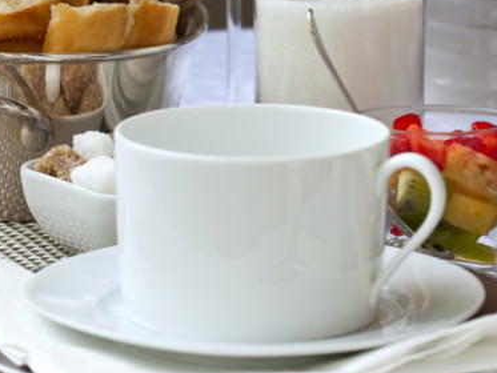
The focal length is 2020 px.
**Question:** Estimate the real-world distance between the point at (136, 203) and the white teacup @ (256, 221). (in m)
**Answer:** 0.046m

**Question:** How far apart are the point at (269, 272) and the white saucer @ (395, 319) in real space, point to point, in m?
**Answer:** 0.054m

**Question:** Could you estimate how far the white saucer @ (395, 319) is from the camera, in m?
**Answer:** 0.713m

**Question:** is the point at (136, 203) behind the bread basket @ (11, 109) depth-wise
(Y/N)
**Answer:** N

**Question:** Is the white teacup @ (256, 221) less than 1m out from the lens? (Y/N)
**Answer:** Y

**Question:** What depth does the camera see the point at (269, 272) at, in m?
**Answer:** 0.685m

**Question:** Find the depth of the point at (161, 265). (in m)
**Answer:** 0.692m

